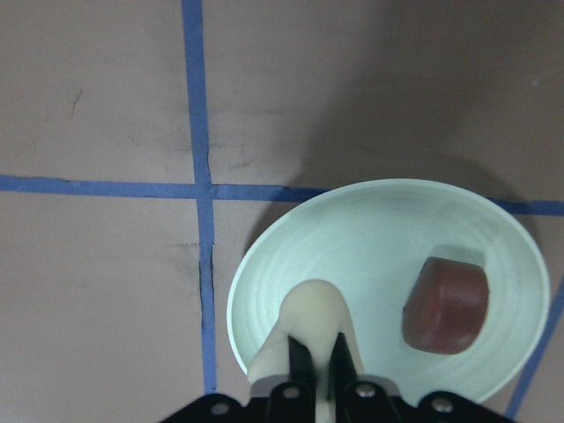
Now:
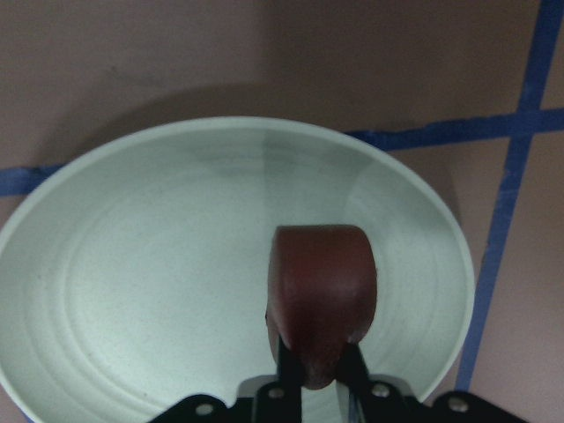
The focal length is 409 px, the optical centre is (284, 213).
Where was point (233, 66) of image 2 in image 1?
[422, 147]
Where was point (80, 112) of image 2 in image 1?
[324, 159]
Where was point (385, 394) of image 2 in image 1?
on the gripper
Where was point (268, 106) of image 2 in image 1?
[435, 173]
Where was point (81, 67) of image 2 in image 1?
[335, 135]
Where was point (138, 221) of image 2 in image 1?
[333, 229]
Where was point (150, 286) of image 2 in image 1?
[323, 273]
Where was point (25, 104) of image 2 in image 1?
[296, 149]
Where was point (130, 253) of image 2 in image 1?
[320, 248]
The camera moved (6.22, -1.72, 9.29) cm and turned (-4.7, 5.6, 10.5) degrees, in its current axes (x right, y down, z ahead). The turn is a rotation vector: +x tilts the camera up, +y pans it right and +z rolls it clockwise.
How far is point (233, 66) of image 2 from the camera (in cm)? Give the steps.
Same point in image 1: (422, 147)
Lens distortion: small
With the camera's turn undone = (422, 147) rotated by (4.7, -5.6, -10.5) degrees = (364, 94)
Parallax in x = 364 - 233 = 131 px
Pixels from centre = 364 - 284 = 80 px
Depth = (focal length * move right - pixels from centre * move ahead) / parallax = (409 * 6.22 - 80 * 9.29) / 131 = (2543.98 - 743.2) / 131 = 1800.78 / 131 = 13.7 cm
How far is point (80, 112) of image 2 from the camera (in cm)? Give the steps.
Same point in image 1: (324, 159)
Lens distortion: small
With the camera's turn undone = (324, 159) rotated by (4.7, -5.6, -10.5) degrees = (271, 122)
Parallax in x = 271 - 80 = 191 px
Pixels from centre = 271 - 284 = -13 px
Depth = (focal length * move right - pixels from centre * move ahead) / parallax = (409 * 6.22 - (-13) * 9.29) / 191 = (2543.98 - (-120.77)) / 191 = 2664.75 / 191 = 14.0 cm
